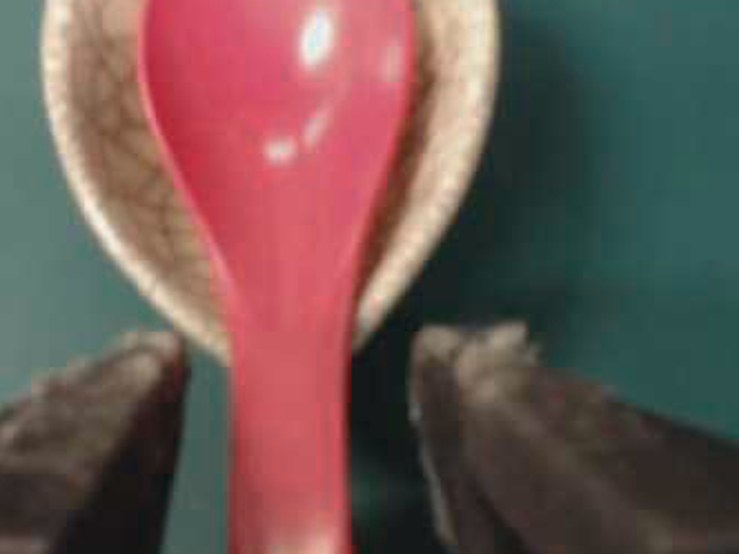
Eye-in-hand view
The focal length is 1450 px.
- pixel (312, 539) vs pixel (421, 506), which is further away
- Pixel (421, 506).
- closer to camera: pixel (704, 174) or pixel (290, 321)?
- Pixel (290, 321).
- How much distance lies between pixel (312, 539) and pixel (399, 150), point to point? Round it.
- 6 centimetres.
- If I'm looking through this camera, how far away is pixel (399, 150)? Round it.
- 20 centimetres.
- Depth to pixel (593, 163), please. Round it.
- 22 centimetres.
